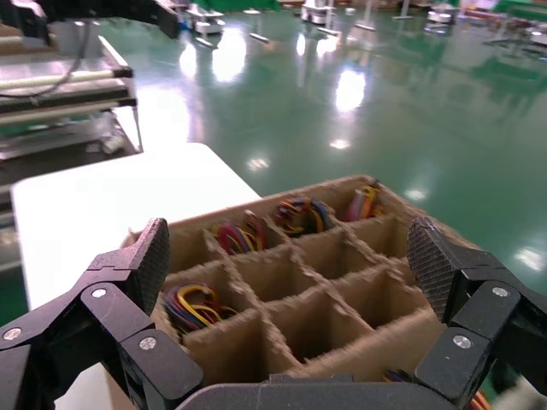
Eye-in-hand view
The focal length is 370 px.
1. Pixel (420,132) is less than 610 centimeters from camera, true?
Yes.
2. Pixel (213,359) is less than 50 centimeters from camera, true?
Yes.
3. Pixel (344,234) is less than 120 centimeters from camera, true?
Yes.
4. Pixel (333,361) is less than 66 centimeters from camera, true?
Yes.
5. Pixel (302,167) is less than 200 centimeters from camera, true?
No.
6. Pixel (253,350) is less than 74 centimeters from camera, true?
Yes.
